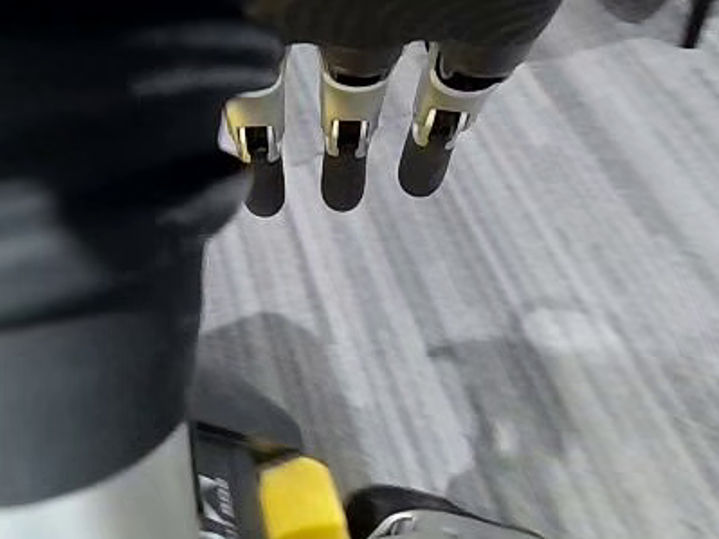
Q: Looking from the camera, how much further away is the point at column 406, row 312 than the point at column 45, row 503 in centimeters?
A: 55.2 centimeters
